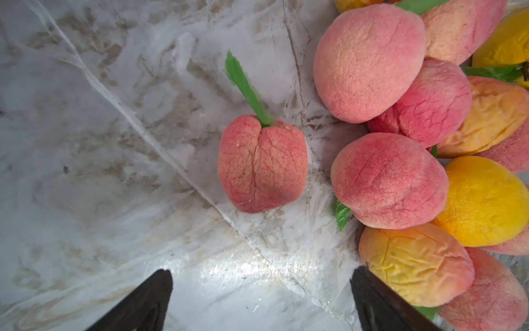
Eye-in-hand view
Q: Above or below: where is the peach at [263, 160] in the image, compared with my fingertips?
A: In the image, the peach at [263, 160] is above the fingertips.
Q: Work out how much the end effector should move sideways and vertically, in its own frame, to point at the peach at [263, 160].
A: Shift 0.001 meters to the right and 0.045 meters up.
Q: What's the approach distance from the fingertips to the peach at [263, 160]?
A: 0.036 meters from the fingertips.
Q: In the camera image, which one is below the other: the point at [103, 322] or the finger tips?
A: The point at [103, 322] appears below the finger tips in the camera image.
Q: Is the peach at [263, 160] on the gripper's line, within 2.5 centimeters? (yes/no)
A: No
